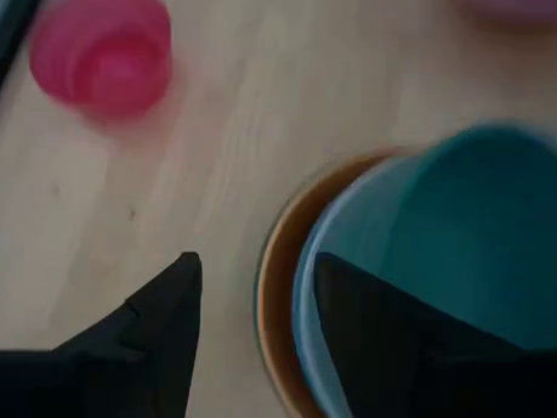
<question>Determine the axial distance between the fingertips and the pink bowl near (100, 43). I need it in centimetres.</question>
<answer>28.3 centimetres</answer>
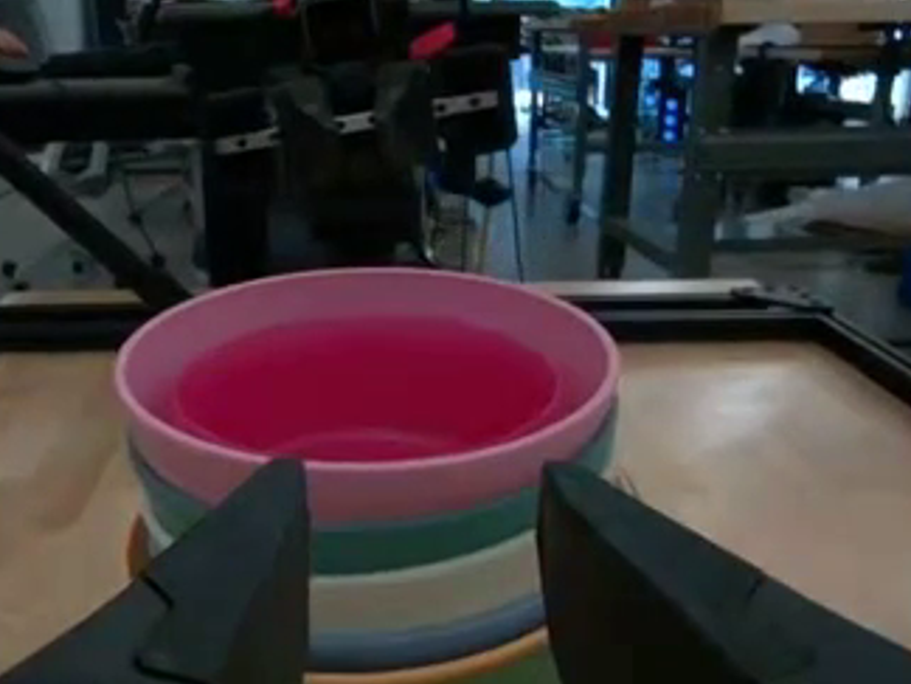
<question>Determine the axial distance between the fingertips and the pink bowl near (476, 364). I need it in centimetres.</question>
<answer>21.5 centimetres</answer>
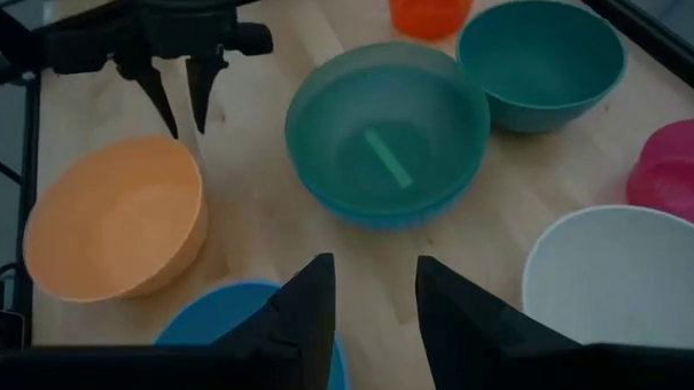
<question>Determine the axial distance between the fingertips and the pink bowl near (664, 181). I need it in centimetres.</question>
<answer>23.7 centimetres</answer>
